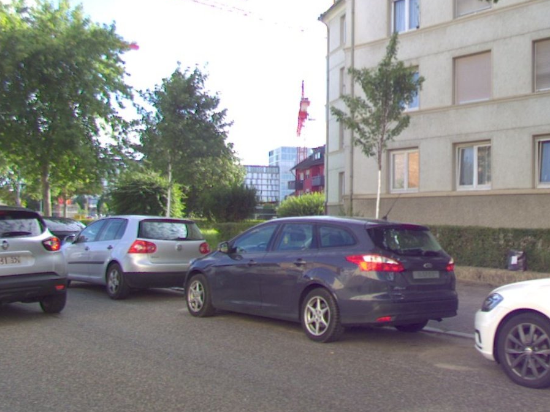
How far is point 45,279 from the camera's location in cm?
808

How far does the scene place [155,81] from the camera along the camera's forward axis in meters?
21.1

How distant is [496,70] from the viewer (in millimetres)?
19616

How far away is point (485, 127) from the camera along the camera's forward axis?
783 inches

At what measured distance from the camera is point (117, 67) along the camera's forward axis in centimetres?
2805

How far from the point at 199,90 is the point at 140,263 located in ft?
32.4

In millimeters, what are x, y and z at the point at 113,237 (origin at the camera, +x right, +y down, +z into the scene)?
(-2821, 545, 11665)

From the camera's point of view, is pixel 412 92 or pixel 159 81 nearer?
pixel 412 92

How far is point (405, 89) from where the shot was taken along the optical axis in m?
13.1

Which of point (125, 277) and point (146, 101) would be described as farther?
point (146, 101)

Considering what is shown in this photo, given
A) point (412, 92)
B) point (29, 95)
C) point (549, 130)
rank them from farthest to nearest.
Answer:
point (29, 95) > point (549, 130) > point (412, 92)

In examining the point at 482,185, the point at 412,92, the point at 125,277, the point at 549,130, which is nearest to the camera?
the point at 125,277

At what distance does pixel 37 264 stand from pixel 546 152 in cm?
1592

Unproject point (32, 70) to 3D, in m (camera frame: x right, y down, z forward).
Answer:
(-9.30, -5.15, 25.96)

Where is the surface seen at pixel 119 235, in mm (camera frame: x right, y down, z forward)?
(-2635, 512, 11288)

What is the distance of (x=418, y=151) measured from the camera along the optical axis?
22162mm

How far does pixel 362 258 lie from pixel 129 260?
5.50 metres

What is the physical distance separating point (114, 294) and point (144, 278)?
0.61 meters

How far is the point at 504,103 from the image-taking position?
19356 millimetres

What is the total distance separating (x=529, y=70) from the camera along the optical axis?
733 inches

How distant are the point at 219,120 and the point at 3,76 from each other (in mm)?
11047

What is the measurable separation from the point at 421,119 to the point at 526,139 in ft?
14.6

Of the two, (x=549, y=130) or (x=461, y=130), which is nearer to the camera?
(x=549, y=130)
